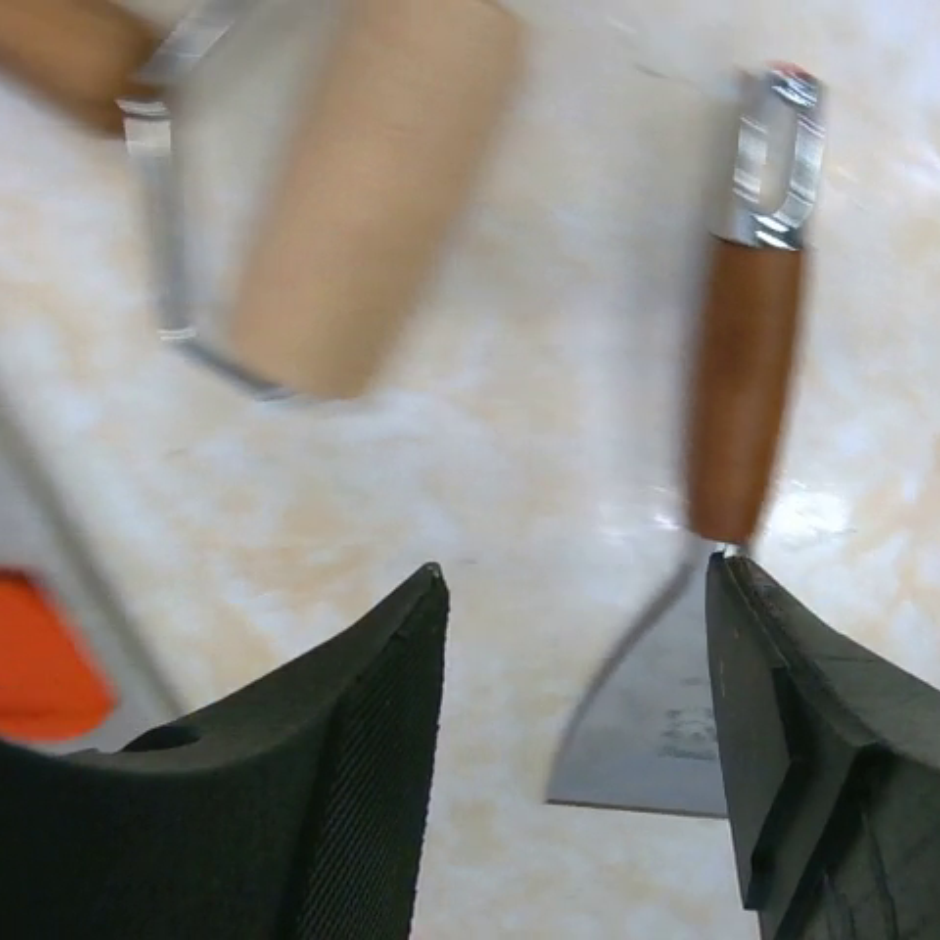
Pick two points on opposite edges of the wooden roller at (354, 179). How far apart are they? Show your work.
Actual size ≈ 3.7 cm
Endpoints: (290, 153), (453, 220)
Apparent size = √((453 - 290)² + (220 - 153)²) = 176 px
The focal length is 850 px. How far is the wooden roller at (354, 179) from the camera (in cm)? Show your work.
Depth = focal length · actual size / apparent size = 850 · 3.7 / 176 = 17.9 cm
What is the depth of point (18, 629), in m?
0.262
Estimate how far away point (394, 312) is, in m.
0.197
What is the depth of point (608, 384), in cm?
23.0
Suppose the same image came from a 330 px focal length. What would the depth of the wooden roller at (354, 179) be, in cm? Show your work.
Depth = focal length · actual size / apparent size = 330 · 3.7 / 176 = 6.9 cm
